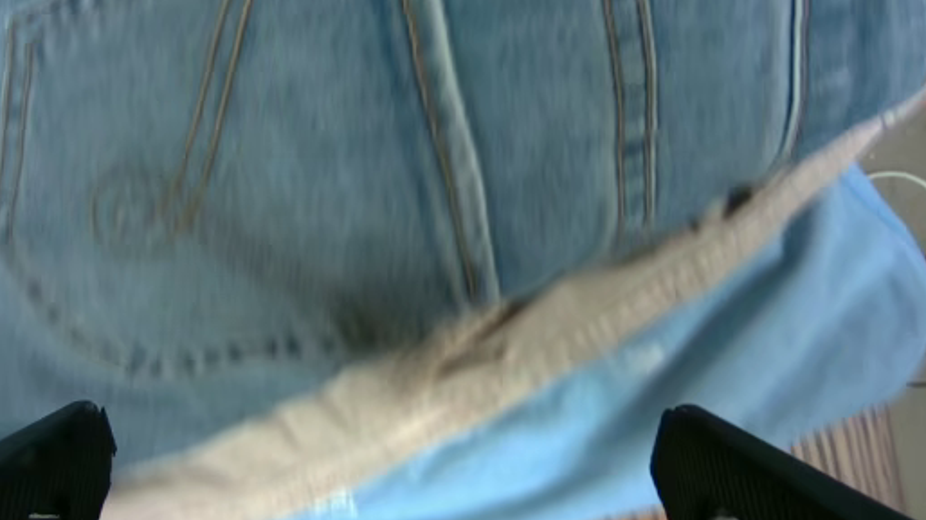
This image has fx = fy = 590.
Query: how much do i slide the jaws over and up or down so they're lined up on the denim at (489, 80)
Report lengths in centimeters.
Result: right: 2.3 centimeters, up: 4.7 centimeters
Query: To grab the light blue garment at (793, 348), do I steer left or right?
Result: right
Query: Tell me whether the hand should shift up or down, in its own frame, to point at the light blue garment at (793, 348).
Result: down
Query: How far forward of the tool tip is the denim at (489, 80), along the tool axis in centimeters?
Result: 5.4 centimeters
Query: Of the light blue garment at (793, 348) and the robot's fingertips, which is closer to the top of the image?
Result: the light blue garment at (793, 348)
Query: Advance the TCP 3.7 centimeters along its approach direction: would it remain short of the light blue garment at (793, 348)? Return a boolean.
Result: true
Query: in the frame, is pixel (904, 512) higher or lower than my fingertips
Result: lower
